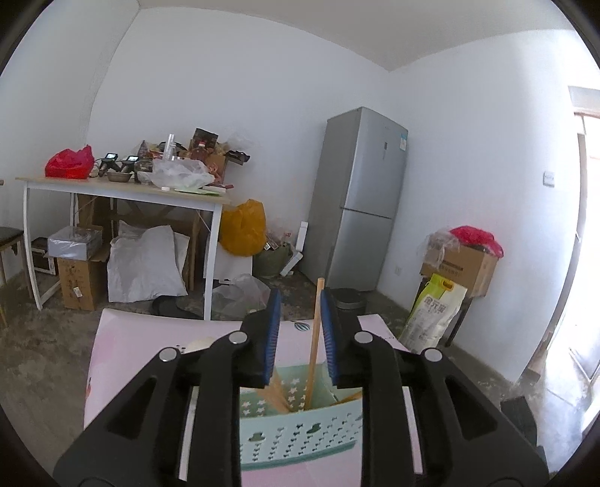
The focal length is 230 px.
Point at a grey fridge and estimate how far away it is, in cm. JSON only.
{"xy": [359, 198], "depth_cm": 183.6}
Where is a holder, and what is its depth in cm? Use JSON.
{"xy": [300, 434], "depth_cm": 16.7}
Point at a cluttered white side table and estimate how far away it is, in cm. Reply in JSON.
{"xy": [124, 191], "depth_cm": 66.5}
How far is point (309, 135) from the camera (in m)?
2.146
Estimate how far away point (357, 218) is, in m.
1.874
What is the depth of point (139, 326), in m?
0.364
